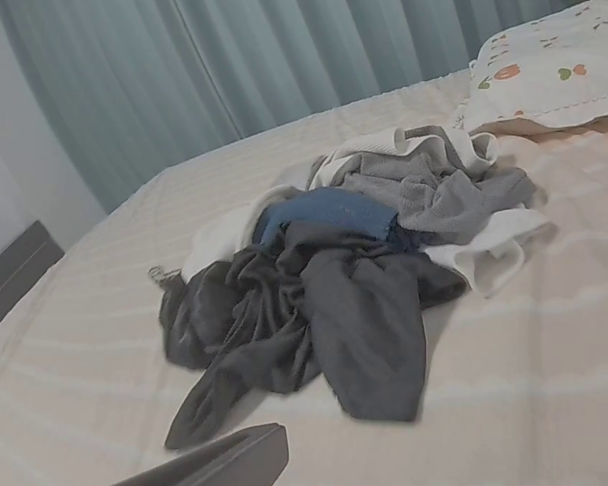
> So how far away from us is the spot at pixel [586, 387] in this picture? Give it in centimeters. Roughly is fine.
19 cm
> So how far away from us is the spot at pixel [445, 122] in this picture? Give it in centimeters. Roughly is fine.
67 cm
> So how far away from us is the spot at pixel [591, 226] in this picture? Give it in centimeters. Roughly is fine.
29 cm
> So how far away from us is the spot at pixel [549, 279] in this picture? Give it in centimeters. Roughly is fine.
28 cm
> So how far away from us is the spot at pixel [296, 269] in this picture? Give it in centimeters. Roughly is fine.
39 cm
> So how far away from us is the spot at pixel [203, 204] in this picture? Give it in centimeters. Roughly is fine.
102 cm
